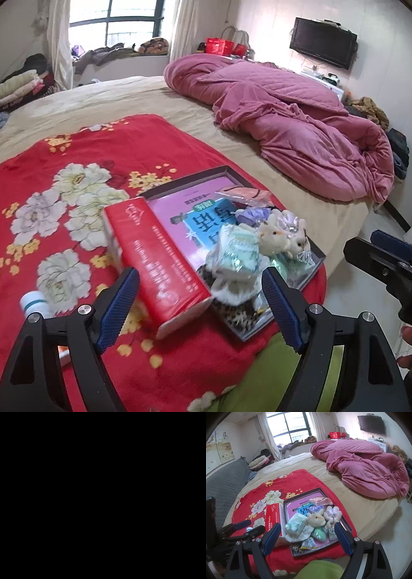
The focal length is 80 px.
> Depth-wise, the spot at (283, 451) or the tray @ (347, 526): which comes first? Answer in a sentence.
The tray @ (347, 526) is closest.
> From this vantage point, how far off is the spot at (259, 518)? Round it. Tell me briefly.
0.41 metres.
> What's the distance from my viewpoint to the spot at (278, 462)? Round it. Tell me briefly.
1.46 metres or so.
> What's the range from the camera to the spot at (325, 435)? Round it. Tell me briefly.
About 2.22 metres from the camera.
